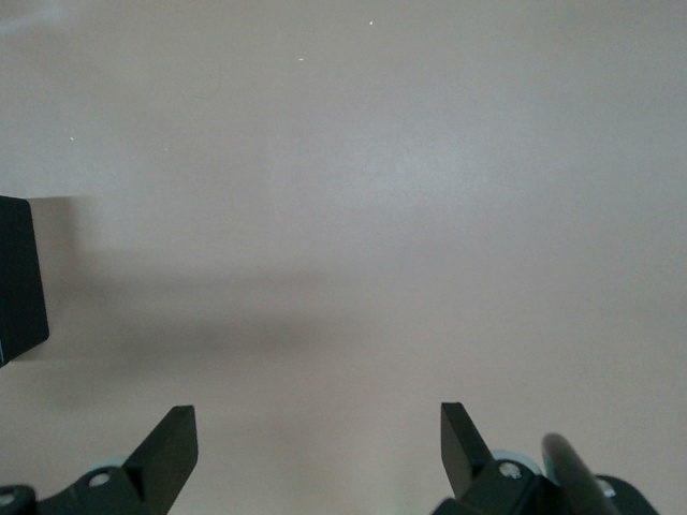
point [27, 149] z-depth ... 0.621 metres.
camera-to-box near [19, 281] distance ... 0.584 metres.
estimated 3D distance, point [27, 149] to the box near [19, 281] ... 0.202 metres.
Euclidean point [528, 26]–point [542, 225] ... 0.290 metres.
